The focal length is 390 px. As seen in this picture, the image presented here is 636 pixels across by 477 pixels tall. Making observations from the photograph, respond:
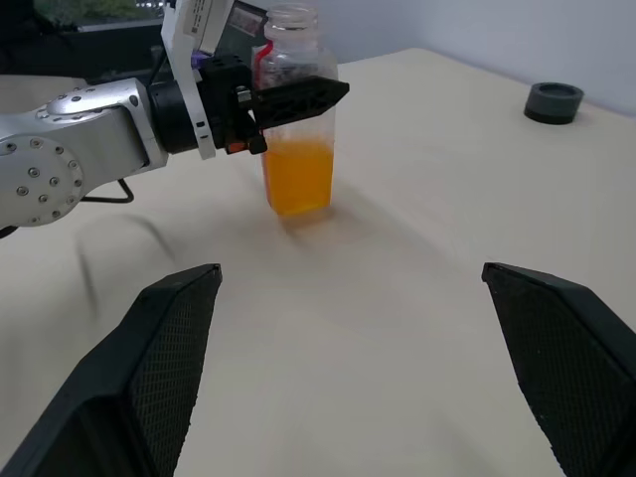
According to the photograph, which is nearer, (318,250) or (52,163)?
(52,163)

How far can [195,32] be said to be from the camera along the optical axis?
23.6cm

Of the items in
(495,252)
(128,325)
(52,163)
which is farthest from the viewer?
(495,252)

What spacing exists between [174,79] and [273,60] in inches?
2.67

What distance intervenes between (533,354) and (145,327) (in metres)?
0.077

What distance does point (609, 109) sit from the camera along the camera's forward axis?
555 mm

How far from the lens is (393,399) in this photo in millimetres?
231

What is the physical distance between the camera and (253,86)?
27.3cm

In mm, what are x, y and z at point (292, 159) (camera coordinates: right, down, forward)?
(-16, -63, 322)

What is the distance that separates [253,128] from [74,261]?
196 mm

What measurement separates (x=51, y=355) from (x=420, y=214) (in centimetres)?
31.5

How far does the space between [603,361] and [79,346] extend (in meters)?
0.298

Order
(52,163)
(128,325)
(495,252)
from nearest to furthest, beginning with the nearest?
(128,325)
(52,163)
(495,252)

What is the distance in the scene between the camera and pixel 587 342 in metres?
0.066

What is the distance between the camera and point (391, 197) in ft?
1.279

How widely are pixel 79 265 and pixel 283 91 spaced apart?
0.733 feet

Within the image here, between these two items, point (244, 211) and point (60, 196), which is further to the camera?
point (244, 211)

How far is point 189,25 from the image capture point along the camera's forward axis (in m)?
0.231

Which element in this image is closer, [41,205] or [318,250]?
[41,205]

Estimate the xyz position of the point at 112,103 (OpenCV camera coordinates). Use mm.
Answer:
(-125, -83, 245)

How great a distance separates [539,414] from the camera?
7.8cm

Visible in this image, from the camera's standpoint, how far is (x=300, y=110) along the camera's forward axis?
288 millimetres

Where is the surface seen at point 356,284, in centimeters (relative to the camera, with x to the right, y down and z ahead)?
(3.4, 3.7, 30.3)
